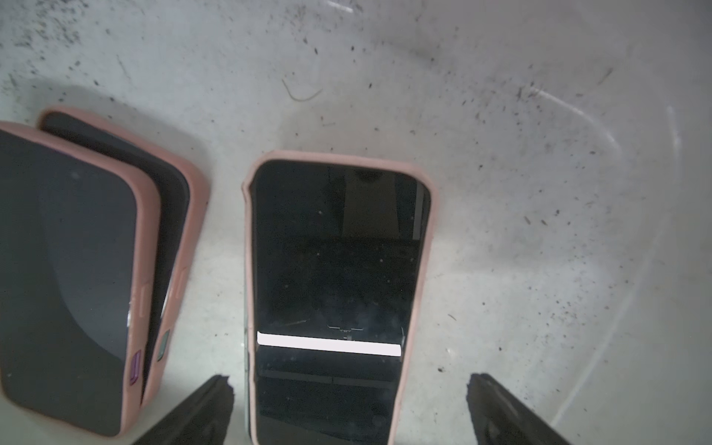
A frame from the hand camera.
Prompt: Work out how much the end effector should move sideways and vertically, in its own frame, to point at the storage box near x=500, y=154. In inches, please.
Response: right 2.5 inches, up 2.7 inches

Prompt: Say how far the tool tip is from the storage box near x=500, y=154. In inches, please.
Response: 4.2 inches

